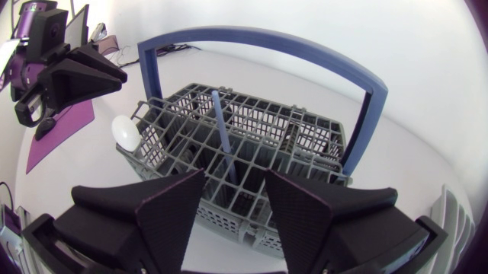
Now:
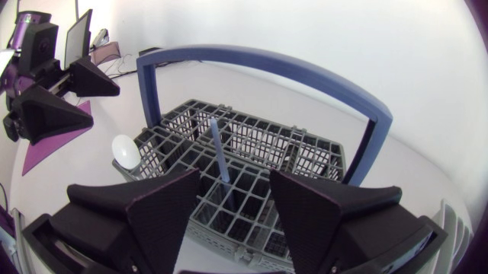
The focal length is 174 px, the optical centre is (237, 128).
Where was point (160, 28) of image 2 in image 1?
[157, 18]
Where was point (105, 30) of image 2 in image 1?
[102, 24]
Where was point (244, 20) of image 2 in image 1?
[242, 7]
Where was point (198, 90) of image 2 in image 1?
[198, 76]
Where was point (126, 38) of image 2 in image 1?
[123, 30]
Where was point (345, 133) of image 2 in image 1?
[345, 116]
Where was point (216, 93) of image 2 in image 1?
[216, 79]
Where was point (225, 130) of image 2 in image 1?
[226, 110]
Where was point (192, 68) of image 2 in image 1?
[191, 57]
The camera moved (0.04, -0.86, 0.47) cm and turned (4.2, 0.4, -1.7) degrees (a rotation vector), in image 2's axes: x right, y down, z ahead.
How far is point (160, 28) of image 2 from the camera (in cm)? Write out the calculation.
Same point in image 1: (157, 18)
Lens distortion: too large to triangulate
Depth: about 88.7 cm
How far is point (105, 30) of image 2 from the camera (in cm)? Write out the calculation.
Same point in image 1: (102, 24)
Lens distortion: too large to triangulate
Depth: about 79.3 cm
